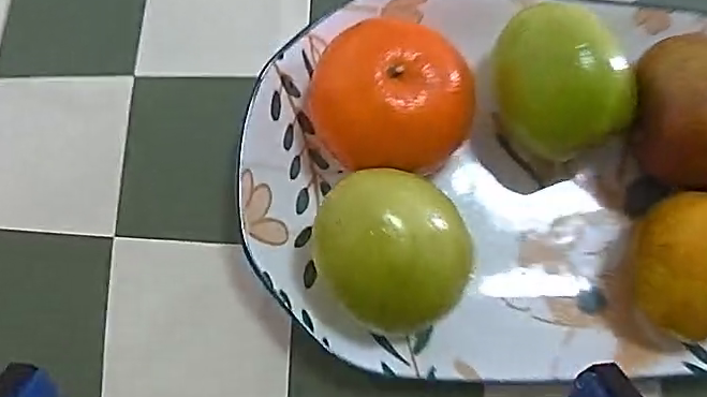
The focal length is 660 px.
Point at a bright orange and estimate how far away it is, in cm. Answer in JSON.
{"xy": [391, 98], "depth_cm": 22.4}
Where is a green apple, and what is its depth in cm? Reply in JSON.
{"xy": [391, 238], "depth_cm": 20.6}
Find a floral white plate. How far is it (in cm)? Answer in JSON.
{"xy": [546, 306], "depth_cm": 24.8}
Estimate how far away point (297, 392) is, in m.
0.256
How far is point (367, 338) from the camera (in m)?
0.238
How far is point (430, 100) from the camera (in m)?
0.226
